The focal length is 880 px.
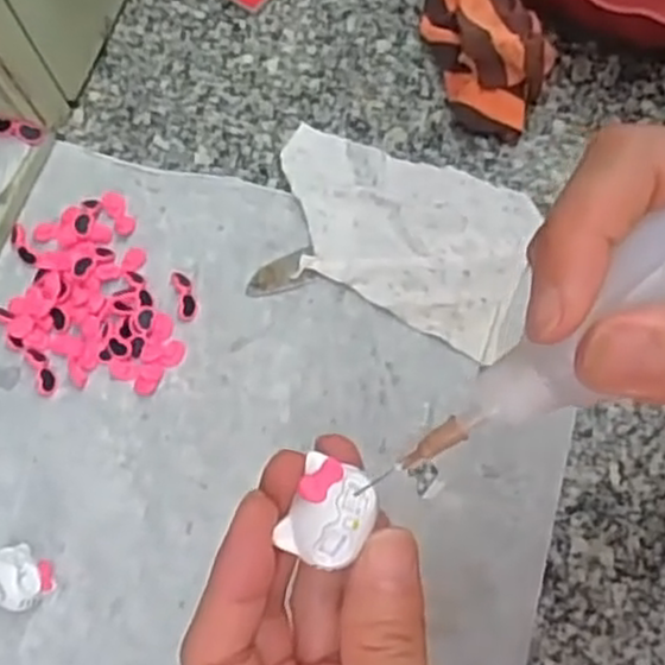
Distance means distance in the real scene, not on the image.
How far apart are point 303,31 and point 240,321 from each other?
0.536 ft

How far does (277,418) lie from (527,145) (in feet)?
0.596

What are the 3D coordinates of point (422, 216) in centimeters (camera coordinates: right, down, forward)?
(4.3, -5.5, 41.5)

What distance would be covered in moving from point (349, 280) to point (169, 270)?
86mm

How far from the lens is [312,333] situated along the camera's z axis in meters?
0.403

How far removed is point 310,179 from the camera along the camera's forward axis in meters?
0.425

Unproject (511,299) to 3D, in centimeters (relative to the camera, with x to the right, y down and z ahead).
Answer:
(8.2, -1.5, 39.8)

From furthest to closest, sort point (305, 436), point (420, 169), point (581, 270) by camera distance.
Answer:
point (420, 169) → point (305, 436) → point (581, 270)

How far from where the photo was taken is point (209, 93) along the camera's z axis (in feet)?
1.483

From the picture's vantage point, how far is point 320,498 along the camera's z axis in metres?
0.212

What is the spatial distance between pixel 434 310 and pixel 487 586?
124 mm

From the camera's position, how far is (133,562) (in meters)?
0.374

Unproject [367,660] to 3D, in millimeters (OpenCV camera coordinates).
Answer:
(8, 76, 203)

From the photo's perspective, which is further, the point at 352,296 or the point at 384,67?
the point at 384,67

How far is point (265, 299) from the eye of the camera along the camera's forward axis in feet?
1.345

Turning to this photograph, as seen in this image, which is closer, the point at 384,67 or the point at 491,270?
the point at 491,270

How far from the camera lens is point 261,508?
0.216 metres

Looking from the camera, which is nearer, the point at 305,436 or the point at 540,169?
the point at 305,436

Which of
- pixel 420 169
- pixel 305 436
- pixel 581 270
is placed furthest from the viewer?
pixel 420 169

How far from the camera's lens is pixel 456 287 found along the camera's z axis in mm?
405

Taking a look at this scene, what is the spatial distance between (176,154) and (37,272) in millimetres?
90

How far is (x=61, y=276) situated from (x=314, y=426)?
13.7 centimetres

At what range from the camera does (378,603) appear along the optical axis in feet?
0.684
